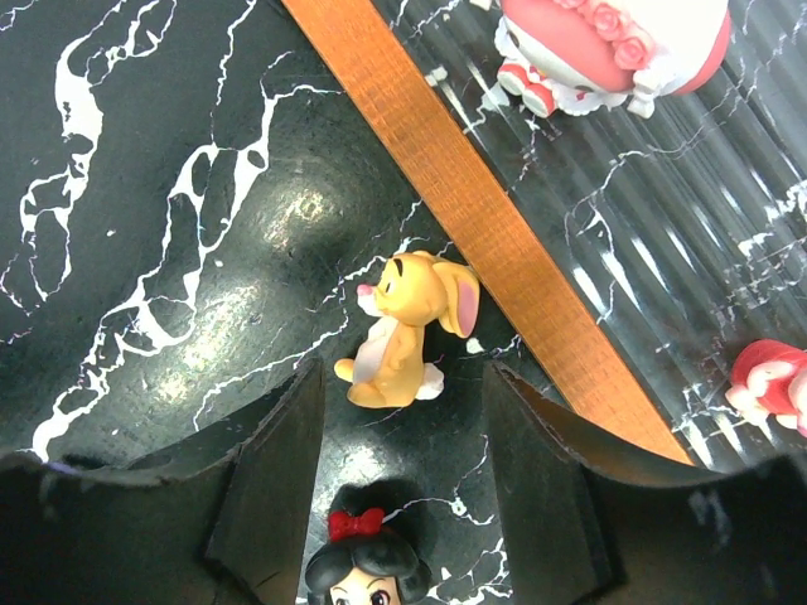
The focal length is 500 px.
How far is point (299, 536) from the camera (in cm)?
11.1
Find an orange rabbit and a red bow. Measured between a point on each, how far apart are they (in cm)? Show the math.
Orange rabbit: pixel (401, 330), depth ≈ 14.8 cm
Red bow: pixel (365, 523), depth ≈ 16.0 cm
Difference across the image ≈ 6.4 cm
Depth difference = 16.0 − 14.8 = 1.2 cm
Distance = √(difference across the image² + depth difference²) = √(6.4² + 1.2²) = 6.5 cm
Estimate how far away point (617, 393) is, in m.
0.14
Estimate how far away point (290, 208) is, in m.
0.17
